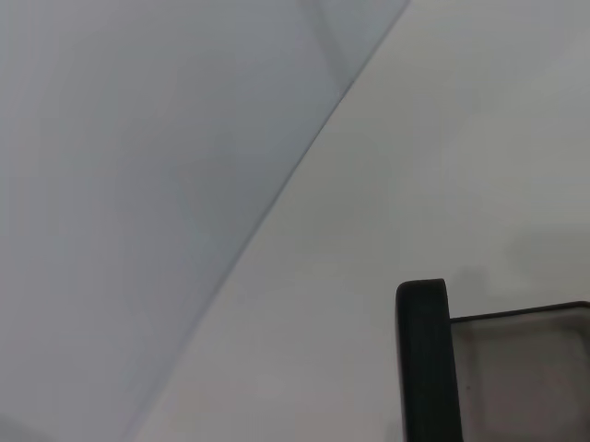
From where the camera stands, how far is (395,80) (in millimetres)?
524

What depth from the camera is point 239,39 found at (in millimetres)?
430

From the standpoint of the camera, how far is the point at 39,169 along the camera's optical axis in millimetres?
350

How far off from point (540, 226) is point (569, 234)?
18 millimetres

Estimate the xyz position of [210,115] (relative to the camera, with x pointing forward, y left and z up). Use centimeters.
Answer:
(42.7, 5.9, 8.2)

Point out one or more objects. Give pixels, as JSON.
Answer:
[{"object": "case", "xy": [424, 364]}]

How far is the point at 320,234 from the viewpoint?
1.516ft

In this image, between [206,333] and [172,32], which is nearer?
[172,32]

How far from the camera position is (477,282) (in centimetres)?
37.5

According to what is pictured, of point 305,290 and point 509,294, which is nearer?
point 509,294

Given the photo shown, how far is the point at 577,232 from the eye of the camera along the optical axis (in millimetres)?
362

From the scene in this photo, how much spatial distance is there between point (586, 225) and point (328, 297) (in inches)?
7.10

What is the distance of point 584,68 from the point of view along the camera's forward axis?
434 millimetres

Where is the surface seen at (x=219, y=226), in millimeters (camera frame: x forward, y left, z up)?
(461, 57, -2)

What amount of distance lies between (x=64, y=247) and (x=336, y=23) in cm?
30.0

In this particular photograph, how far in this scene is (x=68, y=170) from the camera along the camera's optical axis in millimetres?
363

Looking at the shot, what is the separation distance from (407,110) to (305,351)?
0.230 meters
